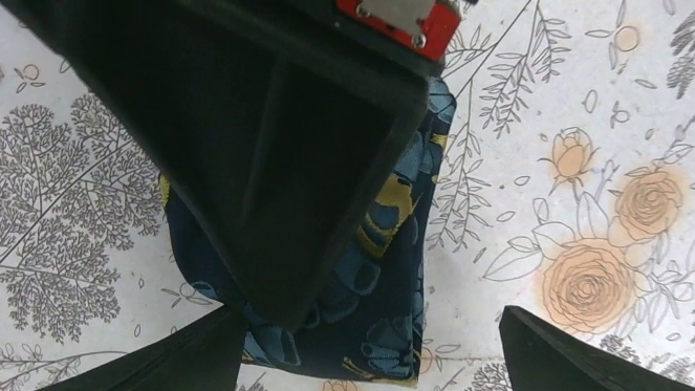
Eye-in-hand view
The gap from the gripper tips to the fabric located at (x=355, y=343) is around 1.0 in.
